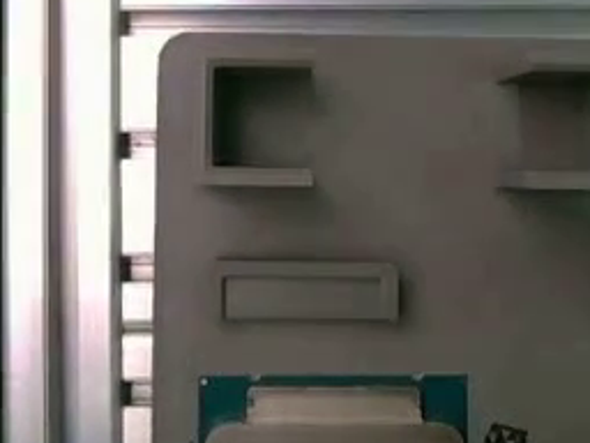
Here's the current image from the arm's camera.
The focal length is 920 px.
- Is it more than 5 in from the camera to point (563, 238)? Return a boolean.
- true
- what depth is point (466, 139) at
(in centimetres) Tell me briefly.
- Looking through the camera, point (466, 139) is about 29.3 cm away.
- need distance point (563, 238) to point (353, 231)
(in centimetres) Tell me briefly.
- From point (563, 238) to point (353, 231) it is 6.7 cm.
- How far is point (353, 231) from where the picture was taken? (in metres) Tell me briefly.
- Seen from the camera, point (353, 231) lies at a depth of 0.294 m.
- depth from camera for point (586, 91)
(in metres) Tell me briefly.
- Point (586, 91) appears at a camera distance of 0.284 m.
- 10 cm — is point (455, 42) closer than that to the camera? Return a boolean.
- false
